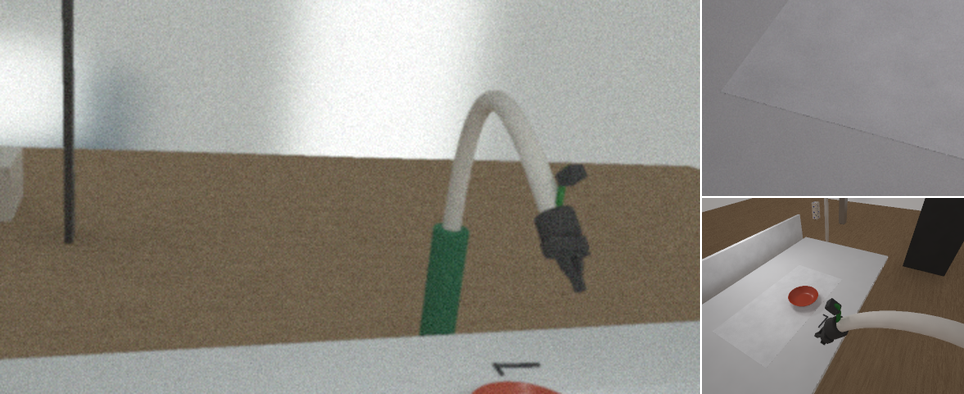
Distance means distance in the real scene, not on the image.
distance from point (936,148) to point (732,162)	17.0 centimetres
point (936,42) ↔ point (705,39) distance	24.9 centimetres
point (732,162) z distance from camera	31.1 centimetres
